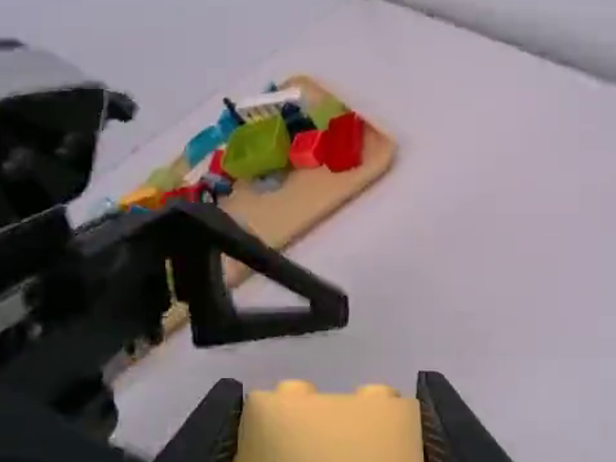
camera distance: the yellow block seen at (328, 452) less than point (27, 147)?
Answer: Yes.
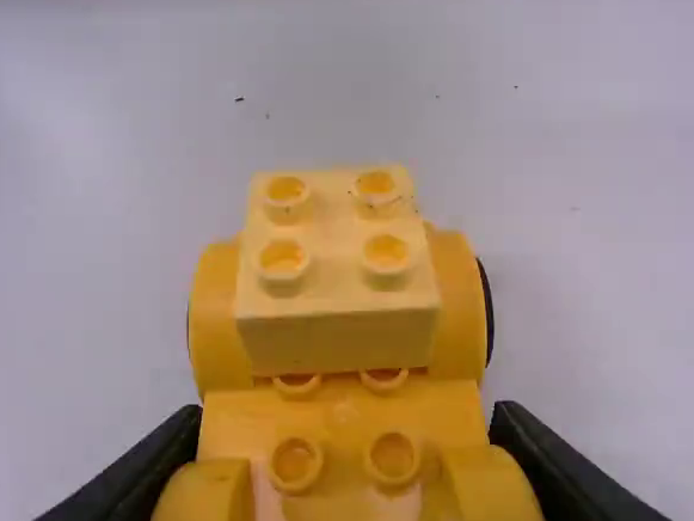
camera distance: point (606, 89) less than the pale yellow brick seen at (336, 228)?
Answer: No.
